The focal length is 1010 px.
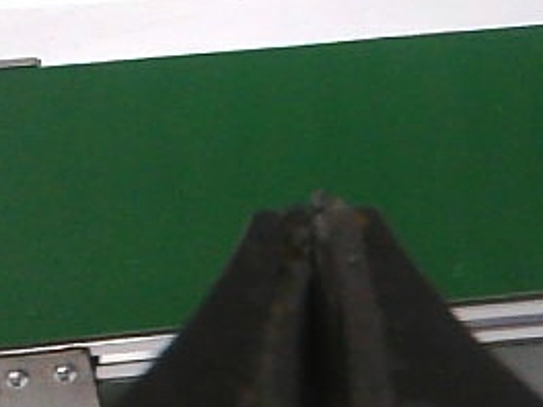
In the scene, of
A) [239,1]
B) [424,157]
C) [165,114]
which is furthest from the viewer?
[239,1]

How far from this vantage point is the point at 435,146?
40.4cm

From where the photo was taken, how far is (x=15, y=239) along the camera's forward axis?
1.257ft

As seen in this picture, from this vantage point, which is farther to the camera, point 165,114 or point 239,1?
point 239,1

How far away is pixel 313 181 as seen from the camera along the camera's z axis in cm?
39.5

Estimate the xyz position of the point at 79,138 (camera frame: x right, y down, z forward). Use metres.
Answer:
(-0.079, -0.027, 0.421)

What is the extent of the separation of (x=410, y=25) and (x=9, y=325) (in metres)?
0.323

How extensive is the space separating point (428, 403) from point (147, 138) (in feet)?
1.143

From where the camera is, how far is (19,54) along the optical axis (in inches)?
22.53

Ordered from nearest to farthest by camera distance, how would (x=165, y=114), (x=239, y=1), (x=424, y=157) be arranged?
1. (x=424, y=157)
2. (x=165, y=114)
3. (x=239, y=1)

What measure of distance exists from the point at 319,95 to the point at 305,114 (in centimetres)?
1.4

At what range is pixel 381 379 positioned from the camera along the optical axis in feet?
0.273

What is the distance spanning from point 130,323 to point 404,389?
278mm

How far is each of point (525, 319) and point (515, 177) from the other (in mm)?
64

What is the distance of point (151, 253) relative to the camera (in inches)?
14.70

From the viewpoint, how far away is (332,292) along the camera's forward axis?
0.345 feet

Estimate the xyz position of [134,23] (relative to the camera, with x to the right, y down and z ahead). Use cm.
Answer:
(-8.2, -10.6, 59.2)

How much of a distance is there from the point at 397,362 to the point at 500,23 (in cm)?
53.3

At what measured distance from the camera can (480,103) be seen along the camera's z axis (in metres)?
0.422

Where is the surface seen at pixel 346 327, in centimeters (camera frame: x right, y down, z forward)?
(0.7, 1.1, 9.5)

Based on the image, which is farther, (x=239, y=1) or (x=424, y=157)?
(x=239, y=1)

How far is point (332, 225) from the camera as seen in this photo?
114 millimetres
